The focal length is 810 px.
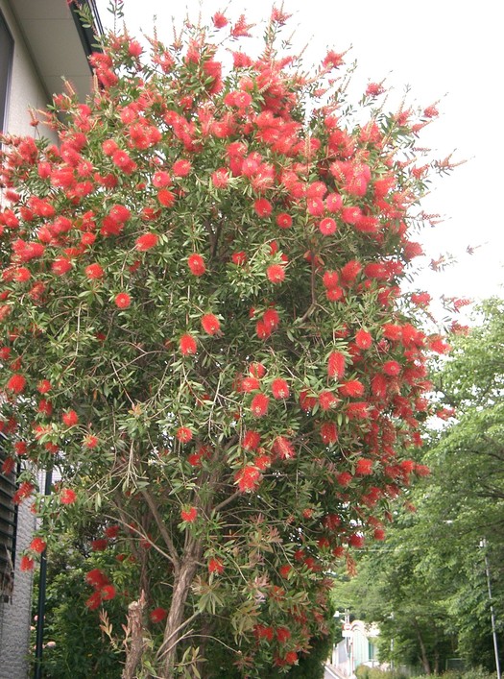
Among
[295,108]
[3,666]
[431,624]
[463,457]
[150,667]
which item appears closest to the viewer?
[150,667]

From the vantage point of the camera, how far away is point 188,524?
18.2 ft

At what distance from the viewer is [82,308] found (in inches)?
224

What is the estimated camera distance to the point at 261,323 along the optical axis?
5.62m

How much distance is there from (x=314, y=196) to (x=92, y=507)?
9.22 feet

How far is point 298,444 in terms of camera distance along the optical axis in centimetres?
609

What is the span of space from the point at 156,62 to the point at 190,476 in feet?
10.5

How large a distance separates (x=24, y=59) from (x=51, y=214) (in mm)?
4660

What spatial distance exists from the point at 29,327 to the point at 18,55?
16.5ft

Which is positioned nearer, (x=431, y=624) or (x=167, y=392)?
(x=167, y=392)

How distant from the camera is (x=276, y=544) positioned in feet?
20.8

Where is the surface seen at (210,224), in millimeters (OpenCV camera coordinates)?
(-310, -866, 6090)

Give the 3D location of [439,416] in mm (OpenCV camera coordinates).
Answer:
(1678, 689, 7262)

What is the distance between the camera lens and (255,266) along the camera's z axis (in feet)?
17.6

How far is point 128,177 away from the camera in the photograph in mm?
5785

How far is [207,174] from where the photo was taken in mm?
5789

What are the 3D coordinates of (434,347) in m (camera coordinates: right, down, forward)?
(1.35, 0.06, 6.00)

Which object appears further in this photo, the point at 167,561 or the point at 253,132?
the point at 167,561

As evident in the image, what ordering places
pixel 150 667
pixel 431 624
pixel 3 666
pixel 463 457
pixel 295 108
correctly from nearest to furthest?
pixel 150 667 → pixel 295 108 → pixel 3 666 → pixel 463 457 → pixel 431 624

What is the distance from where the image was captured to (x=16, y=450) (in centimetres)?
618

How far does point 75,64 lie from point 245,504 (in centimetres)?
645

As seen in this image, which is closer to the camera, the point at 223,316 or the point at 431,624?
the point at 223,316

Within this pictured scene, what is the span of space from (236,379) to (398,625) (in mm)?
32765
